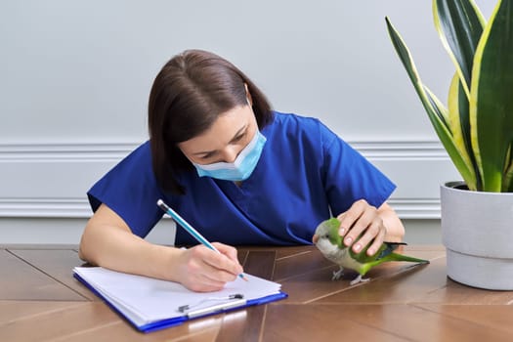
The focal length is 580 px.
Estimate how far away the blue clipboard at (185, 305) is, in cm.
71.6
